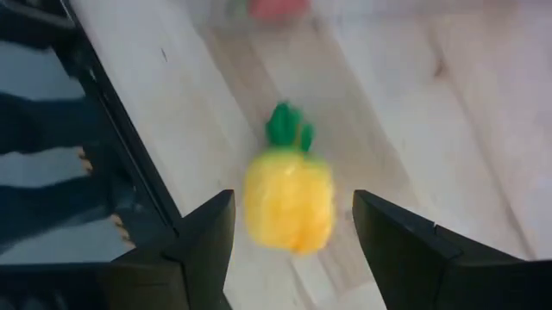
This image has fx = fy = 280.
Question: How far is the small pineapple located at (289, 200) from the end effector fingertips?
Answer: The distance from the fingertips to the small pineapple located at (289, 200) is 1.1 inches.

